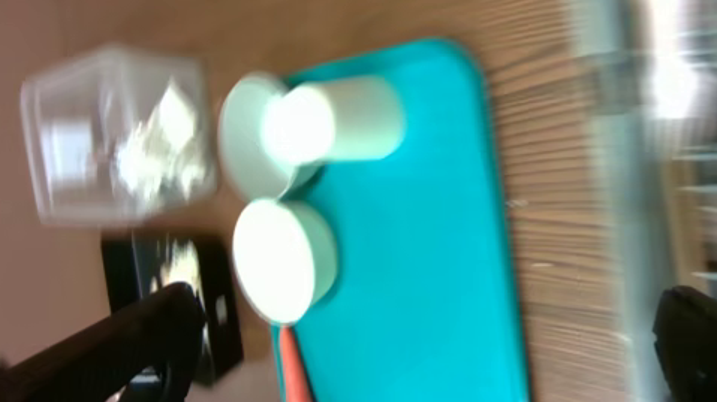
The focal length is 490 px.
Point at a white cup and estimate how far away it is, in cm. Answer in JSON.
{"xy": [334, 120], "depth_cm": 35.9}
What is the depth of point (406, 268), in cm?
43.5
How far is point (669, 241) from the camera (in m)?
0.31
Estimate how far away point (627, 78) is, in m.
0.32
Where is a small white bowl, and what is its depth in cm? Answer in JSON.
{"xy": [285, 241], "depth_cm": 49.3}
